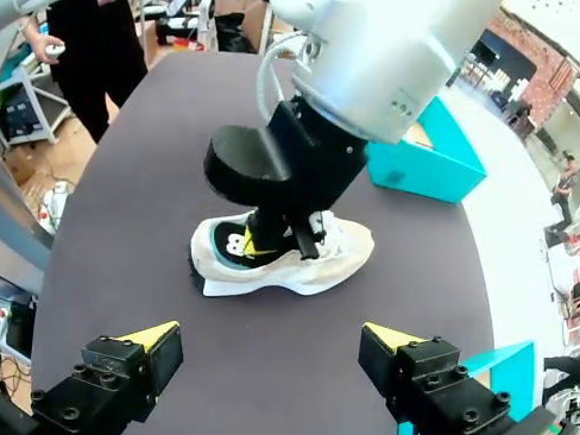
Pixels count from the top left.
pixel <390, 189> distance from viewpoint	555 mm
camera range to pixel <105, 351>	56 mm
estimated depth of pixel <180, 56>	711 mm
